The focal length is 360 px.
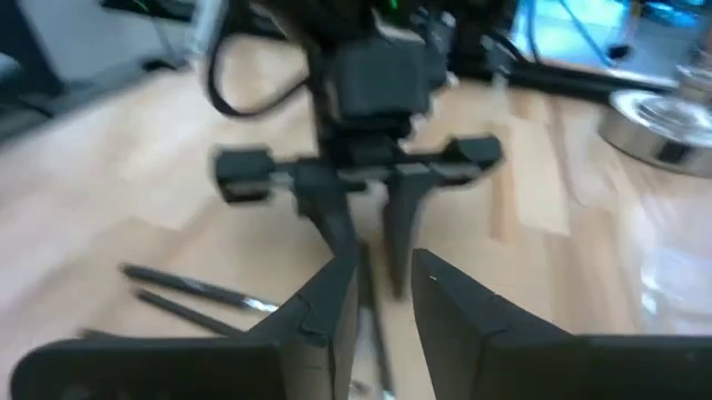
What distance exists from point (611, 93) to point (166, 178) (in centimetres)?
55.2

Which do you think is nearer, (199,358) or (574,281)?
(199,358)

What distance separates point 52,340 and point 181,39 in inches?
19.78

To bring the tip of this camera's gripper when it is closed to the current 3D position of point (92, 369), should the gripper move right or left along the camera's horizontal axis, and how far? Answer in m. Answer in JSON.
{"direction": "left", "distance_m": 0.036}

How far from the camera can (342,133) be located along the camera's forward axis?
0.217 metres

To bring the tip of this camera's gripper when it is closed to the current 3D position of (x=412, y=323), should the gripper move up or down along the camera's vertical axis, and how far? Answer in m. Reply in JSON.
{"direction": "down", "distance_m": 0.053}

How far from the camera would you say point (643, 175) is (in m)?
0.356

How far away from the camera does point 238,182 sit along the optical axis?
0.673ft

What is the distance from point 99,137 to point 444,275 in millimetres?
363

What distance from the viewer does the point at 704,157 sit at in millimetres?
351

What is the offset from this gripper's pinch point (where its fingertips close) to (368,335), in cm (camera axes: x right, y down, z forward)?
(-0.2, 5.6, 9.4)

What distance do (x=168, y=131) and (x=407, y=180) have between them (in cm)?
25.2

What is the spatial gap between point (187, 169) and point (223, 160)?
0.397 ft

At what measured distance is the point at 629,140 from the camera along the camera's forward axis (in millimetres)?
381

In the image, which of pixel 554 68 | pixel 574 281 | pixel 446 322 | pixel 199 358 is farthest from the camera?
pixel 554 68

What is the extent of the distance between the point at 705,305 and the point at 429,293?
0.267m

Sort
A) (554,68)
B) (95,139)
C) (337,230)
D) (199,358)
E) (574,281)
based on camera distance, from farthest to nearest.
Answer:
(554,68) → (95,139) → (574,281) → (337,230) → (199,358)

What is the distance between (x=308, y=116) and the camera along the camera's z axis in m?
0.393

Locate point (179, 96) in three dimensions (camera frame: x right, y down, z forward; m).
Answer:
(-0.196, -0.121, 0.406)

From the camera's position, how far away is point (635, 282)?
0.248 meters

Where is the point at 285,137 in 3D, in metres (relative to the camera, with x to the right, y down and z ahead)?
(-0.066, -0.064, 0.355)

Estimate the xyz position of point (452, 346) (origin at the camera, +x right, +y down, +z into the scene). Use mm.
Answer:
(21, 30, 75)

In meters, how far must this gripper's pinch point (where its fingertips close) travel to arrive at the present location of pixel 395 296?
0.123

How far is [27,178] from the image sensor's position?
0.918 ft

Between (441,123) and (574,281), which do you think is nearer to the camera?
(574,281)

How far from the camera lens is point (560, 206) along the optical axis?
1.008ft

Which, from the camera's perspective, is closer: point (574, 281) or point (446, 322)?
point (446, 322)
